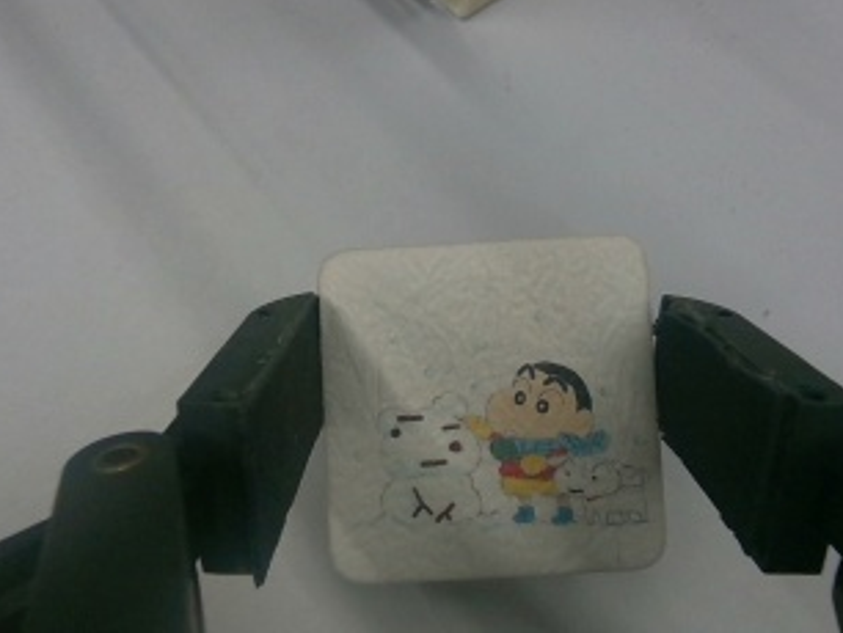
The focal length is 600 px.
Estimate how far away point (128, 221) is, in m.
0.157
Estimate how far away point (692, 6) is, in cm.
18.4
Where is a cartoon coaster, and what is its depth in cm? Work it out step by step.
Position in the image: (488, 337)
Opposite edges: (481, 247), (500, 577)
Span in the image = √((500 − 481)² + (577 − 247)²) = 331 px
Physical span ≈ 4.8 cm
Distance = focal length × physical span ÷ span in the image = 600 × 4.8 ÷ 331 = 8.7 cm
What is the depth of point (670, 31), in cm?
18.0
